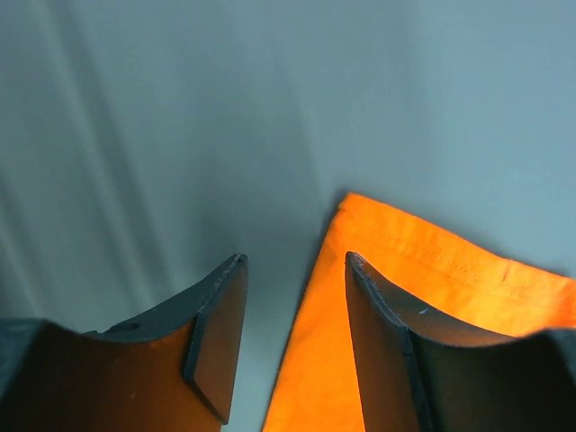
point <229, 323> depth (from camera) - 4 in
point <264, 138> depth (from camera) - 6 in
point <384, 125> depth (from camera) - 6 in
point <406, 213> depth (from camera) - 7 in
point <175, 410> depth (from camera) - 3 in
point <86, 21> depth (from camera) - 5 in
